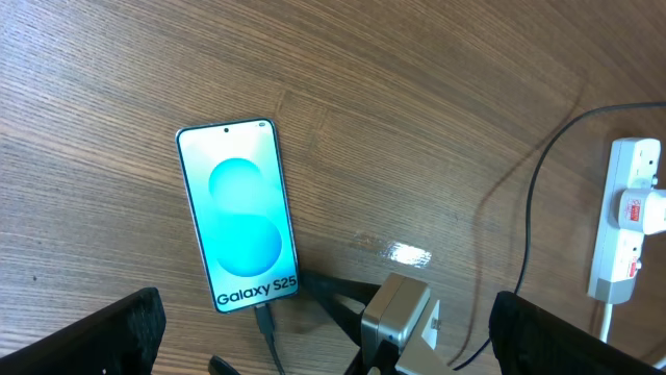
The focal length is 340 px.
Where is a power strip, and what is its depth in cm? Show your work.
Location: (635, 151)
Edge pixels: (610, 303), (638, 139)
Apparent size = √((638 − 610)² + (303 − 139)²) = 166 px
Physical size ≈ 20.3 cm
Depth = focal length × physical size ÷ apparent size = 340 × 20.3 ÷ 166 = 41.6 cm
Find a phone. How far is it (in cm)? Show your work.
Location: (227, 151)
Edge pixels: (223, 123), (261, 302)
Apparent size = √((261 − 223)² + (302 − 123)²) = 183 px
Physical size ≈ 14.4 cm
Depth = focal length × physical size ÷ apparent size = 340 × 14.4 ÷ 183 = 26.8 cm
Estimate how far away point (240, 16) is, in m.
0.243
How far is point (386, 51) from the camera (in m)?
0.285
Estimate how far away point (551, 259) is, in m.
0.398
